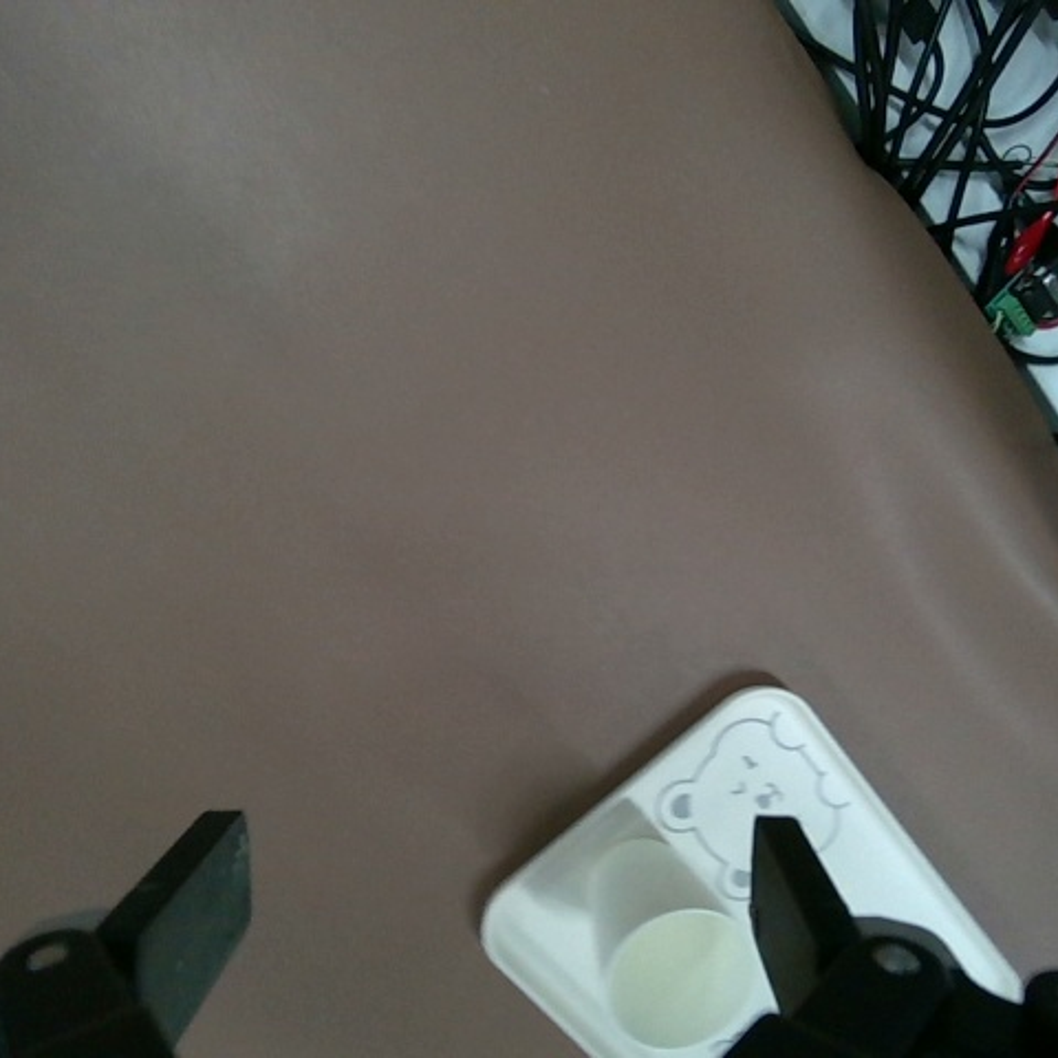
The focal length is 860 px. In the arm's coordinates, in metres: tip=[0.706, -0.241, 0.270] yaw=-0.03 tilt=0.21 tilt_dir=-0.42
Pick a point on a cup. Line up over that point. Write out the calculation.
Cup: pixel (675, 957)
Where the gripper would land: (429, 576)
Offset right in the picture ≈ 0.110 m
Offset up in the picture ≈ -0.187 m
Picture right, in the arm's axes = (cos(yaw), sin(yaw)) = (cos(-0.03), sin(-0.03)) = (1.000, -0.030)
Picture up, in the arm's axes = (-sin(yaw), cos(yaw)) = (0.030, 1.000)
Move = offset right × picture right + offset up × picture up = 0.110 × (1.000, -0.030) + (-0.187) × (0.030, 1.000) = (0.104, -0.190) m
New position = tip + move = (0.706, -0.241) + (0.104, -0.190) = (0.810, -0.431) m
Distance to move = √(0.104² + (-0.190)²) = 0.217 m
Already lined up (within 0.02 m)? 0.217 ≥ 0.02, so no
